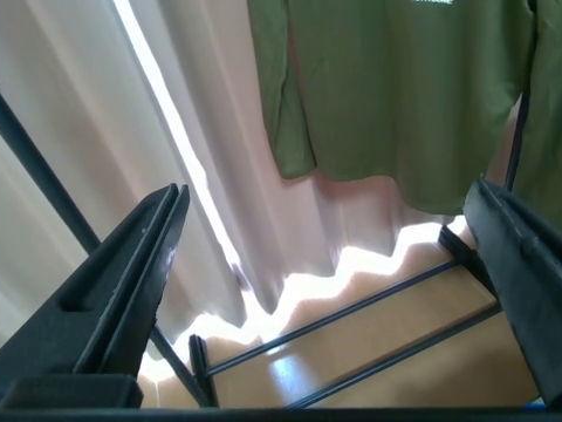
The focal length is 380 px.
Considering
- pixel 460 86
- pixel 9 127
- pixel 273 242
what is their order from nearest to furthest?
pixel 9 127 → pixel 460 86 → pixel 273 242

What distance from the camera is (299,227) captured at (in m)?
0.882

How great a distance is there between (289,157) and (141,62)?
28.9 centimetres

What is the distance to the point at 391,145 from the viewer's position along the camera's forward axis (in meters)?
0.635

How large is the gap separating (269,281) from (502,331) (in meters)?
0.561

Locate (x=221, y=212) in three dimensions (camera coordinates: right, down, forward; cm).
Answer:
(-11.8, 0.3, 76.9)

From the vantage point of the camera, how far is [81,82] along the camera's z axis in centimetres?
58.7

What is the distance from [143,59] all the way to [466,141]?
18.92 inches

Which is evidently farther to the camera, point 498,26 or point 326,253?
point 326,253

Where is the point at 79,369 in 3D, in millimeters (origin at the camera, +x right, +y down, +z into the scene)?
(-54, 42, 103)

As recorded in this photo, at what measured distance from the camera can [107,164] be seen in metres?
0.678

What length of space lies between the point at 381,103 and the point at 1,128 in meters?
0.477

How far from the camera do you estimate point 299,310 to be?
1006 mm

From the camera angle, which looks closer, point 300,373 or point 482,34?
point 482,34

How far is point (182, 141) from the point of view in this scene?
2.151 feet

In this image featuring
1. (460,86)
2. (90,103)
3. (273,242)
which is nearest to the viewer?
(460,86)

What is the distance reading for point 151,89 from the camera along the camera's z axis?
59.2 cm

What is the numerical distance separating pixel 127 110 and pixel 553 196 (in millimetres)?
655

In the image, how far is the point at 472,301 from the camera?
36.94 inches

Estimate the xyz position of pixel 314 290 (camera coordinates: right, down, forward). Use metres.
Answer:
(0.088, 0.210, 1.020)

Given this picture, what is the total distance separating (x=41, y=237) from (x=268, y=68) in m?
0.489

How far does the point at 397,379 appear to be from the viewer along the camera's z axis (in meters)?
0.842
